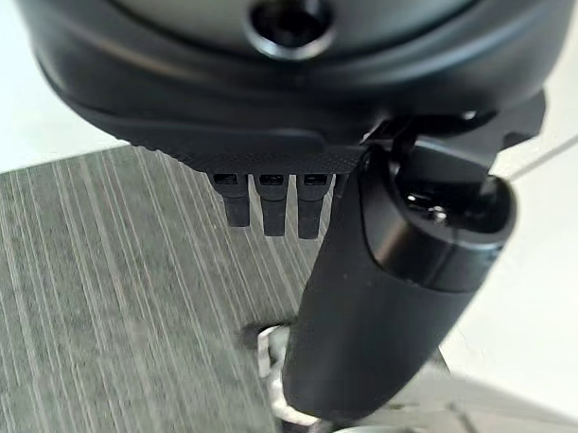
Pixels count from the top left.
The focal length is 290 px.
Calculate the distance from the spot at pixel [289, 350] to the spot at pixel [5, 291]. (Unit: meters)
Close to 0.679 m.

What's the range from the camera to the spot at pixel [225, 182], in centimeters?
Roughly 12.3 cm.

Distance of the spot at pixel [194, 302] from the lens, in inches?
It's about 22.4 in away.

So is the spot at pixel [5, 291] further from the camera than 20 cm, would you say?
Yes.

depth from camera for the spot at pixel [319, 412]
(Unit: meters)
0.100 m or so.

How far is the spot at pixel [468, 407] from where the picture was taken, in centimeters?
It's roughly 14.8 cm from the lens.

